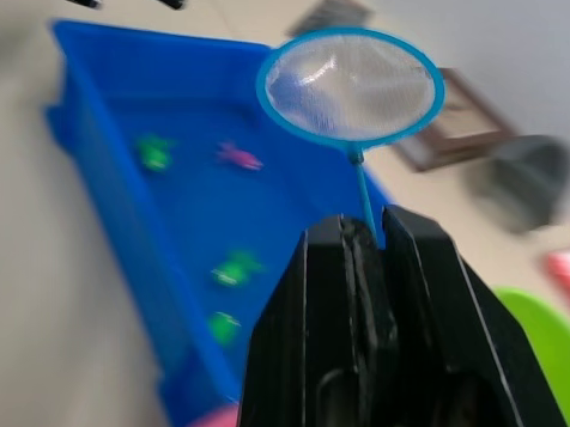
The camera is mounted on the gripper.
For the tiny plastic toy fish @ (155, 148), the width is 2.4 cm.
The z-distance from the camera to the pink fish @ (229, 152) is 38.0 cm.
